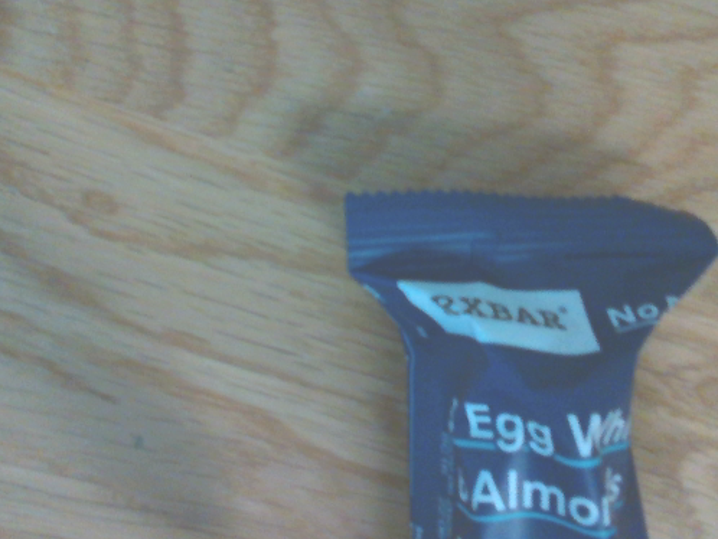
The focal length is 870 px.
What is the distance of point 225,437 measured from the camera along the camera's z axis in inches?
6.34

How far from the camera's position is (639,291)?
0.146 metres

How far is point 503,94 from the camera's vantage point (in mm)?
167

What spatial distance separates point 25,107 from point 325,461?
8.5 centimetres

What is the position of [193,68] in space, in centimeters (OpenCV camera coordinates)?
(-3.0, -3.7, 16.0)

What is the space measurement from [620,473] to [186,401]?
76mm

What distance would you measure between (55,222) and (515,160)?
0.282 feet

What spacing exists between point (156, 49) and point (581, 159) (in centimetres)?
8.3

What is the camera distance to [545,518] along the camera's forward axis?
137 millimetres

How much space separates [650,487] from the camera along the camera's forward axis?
171 mm

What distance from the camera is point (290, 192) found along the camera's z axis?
162 mm

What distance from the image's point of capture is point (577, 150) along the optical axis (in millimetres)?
169

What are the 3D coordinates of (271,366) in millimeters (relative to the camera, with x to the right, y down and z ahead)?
(-16, 18, 162)

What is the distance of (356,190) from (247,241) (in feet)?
0.074

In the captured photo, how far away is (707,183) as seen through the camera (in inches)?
6.76

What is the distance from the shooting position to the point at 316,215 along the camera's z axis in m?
0.163

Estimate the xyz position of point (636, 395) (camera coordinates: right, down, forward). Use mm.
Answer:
(53, 24, 170)
